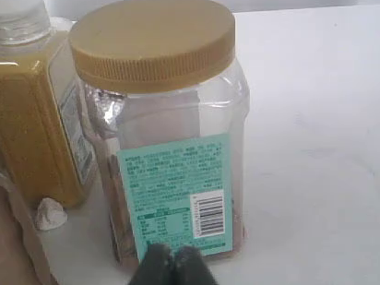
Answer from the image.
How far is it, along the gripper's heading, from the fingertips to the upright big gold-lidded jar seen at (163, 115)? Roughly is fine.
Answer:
0.13 m
